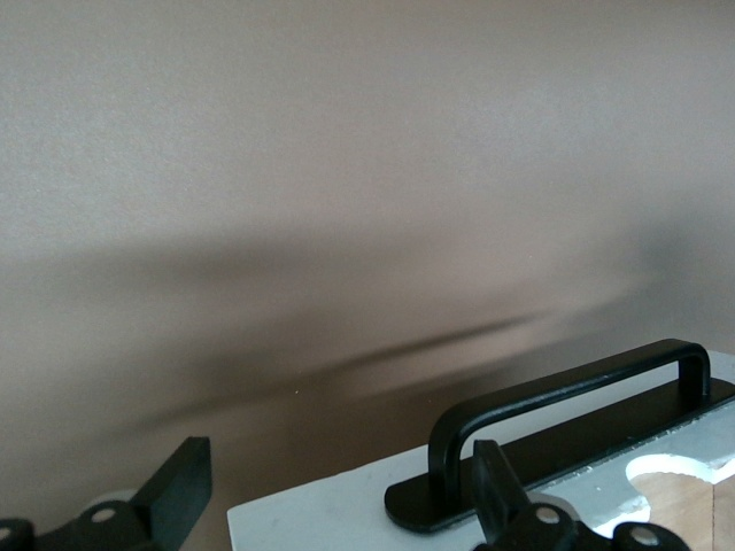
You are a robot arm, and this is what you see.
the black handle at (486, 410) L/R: Right.
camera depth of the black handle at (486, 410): 18 cm.
